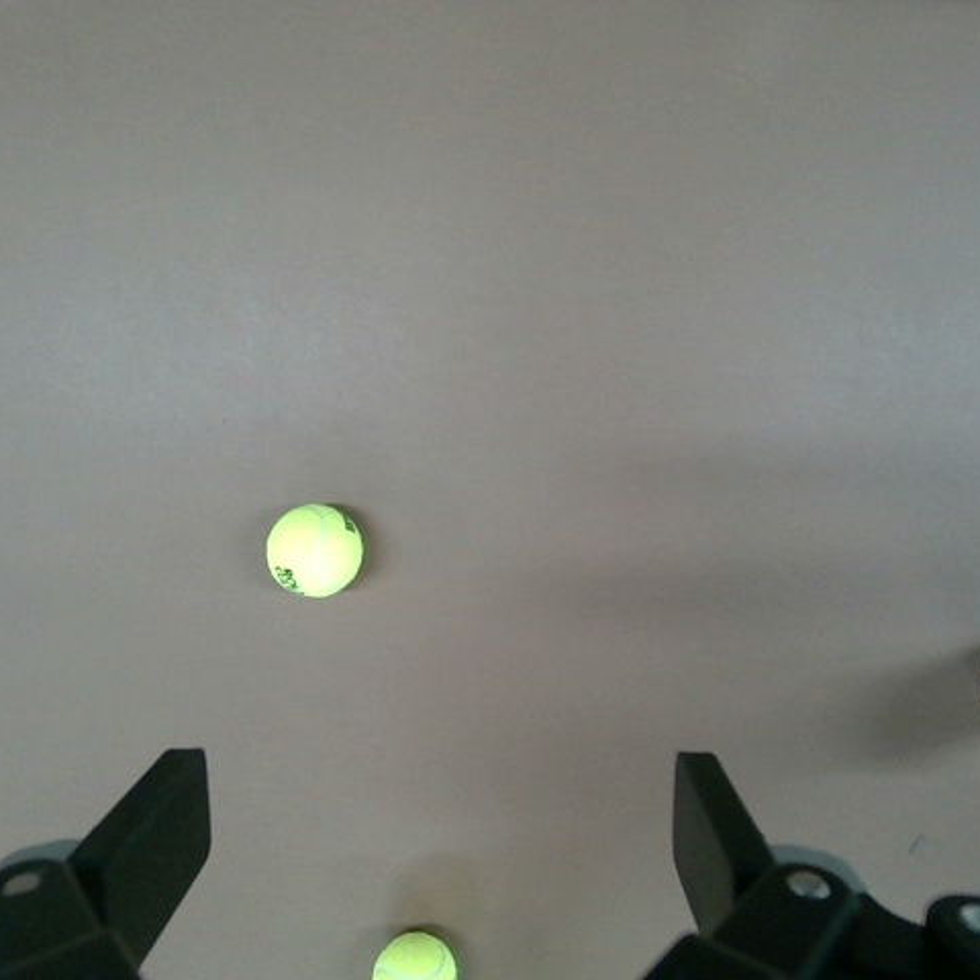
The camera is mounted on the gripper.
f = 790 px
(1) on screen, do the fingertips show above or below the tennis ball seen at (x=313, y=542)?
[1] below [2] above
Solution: [1]
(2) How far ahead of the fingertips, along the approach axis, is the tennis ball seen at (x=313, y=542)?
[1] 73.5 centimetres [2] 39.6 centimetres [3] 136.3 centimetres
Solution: [2]
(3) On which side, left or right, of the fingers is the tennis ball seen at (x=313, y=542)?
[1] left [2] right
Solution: [1]
